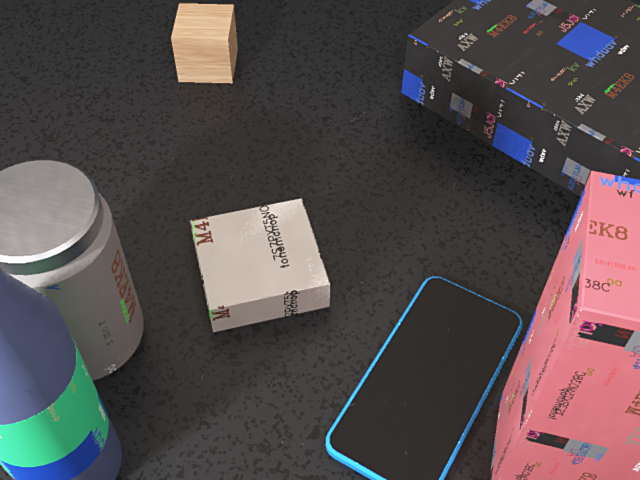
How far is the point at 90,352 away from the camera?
18.84 inches

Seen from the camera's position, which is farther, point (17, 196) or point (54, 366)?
point (17, 196)

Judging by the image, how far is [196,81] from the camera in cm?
67.9

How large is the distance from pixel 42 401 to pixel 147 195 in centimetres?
26.0

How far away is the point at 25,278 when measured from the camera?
1.369 ft

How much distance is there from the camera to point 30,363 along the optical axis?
350mm

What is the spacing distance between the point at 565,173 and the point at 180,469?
346mm

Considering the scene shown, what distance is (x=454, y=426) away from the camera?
48.2 cm

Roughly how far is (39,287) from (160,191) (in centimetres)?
19.8

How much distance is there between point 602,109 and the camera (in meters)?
0.57

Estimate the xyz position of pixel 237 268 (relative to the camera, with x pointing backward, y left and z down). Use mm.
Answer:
(-528, 54, 19)

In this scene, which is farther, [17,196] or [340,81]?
[340,81]

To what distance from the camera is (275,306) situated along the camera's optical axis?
20.68 inches

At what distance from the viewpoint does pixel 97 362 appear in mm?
489

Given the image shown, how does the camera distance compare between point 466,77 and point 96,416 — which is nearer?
point 96,416

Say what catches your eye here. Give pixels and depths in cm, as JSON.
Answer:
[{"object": "jar", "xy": [71, 258], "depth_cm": 41.8}, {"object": "phone", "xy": [425, 385], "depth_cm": 49.9}]

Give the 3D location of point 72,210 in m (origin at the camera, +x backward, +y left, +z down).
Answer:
(-0.424, 0.130, -0.015)

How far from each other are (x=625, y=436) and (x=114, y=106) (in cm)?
47.2
